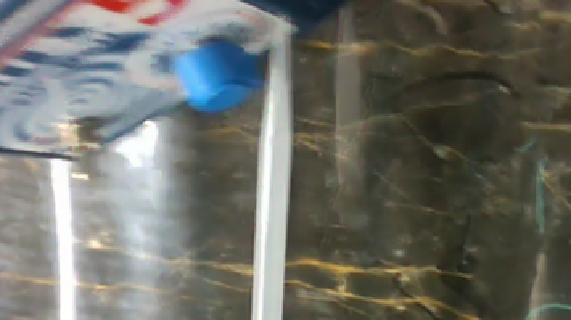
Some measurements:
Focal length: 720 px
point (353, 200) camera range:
12.4 inches
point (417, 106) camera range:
11.6 inches
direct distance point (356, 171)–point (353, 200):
0.5 inches
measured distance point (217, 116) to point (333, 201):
2.5 inches
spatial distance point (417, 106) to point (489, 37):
1.5 inches
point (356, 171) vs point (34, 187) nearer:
point (356, 171)
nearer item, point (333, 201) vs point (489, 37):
point (489, 37)
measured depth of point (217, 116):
12.6 inches
